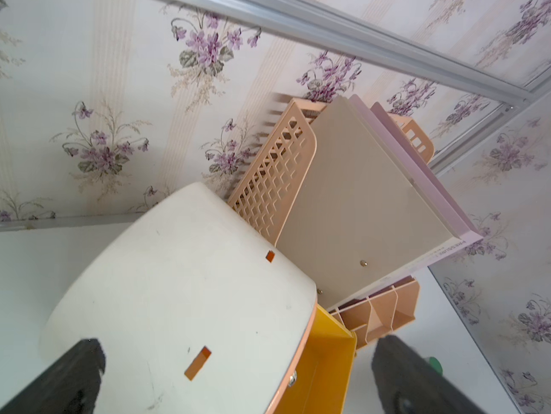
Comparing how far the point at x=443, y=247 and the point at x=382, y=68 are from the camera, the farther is the point at x=382, y=68.
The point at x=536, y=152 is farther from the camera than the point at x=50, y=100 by 0.455 m.
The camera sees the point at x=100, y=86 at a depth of 0.316 m.
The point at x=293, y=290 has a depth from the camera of 0.279 m.
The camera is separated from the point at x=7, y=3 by 0.220 m.
